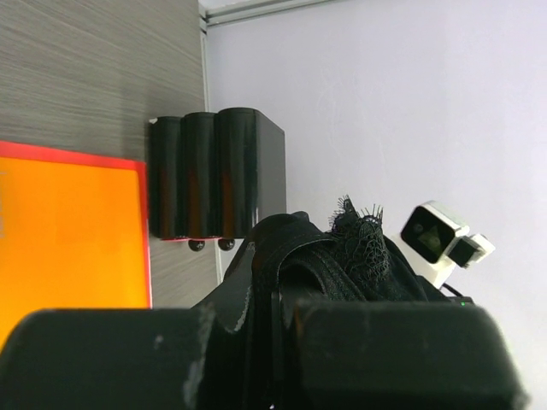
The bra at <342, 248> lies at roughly 12.6 centimeters from the camera.
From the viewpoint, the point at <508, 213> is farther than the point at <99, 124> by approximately 21.8 centimeters.
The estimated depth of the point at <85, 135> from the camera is 42.1 centimeters.
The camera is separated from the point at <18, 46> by 34.4 centimeters.
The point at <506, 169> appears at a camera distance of 65.6 centimeters.
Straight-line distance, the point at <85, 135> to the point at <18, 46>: 11.1 centimeters.
